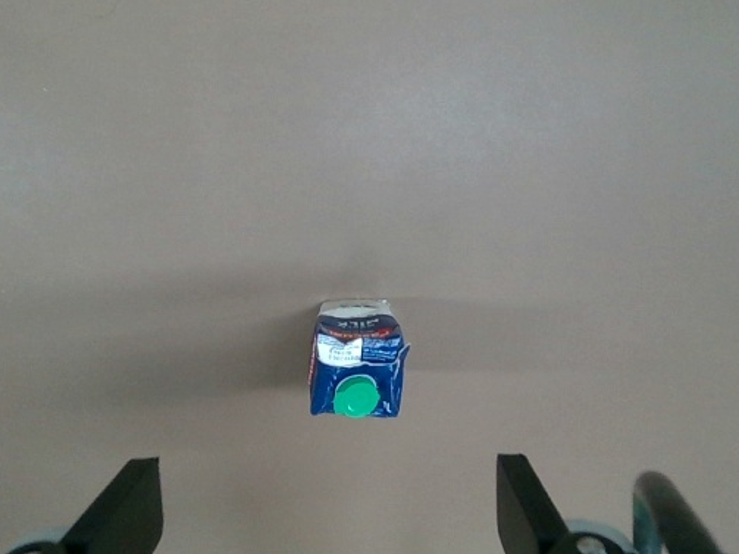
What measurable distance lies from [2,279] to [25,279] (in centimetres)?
2.6

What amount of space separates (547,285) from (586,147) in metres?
0.15

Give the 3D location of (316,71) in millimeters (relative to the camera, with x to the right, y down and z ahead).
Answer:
(-55, -214, 582)

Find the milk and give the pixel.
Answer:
[359,376]

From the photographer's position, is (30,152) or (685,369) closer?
(30,152)

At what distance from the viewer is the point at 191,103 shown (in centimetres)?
58.6

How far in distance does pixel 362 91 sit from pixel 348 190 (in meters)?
0.10

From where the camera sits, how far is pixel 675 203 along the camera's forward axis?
611 mm

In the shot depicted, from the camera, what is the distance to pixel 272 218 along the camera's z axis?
1.996 ft

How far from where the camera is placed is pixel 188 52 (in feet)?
1.89

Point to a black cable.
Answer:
(686, 537)

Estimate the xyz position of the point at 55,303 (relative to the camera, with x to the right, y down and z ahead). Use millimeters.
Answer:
(-346, 29, 621)

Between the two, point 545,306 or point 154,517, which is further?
point 545,306

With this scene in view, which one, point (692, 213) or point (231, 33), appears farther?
point (692, 213)

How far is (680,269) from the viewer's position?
2.045 feet

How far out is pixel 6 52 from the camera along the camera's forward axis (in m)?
0.57

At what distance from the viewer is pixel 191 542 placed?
0.67 metres

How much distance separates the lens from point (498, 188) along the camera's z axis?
60.6cm

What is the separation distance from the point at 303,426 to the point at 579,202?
39.4cm
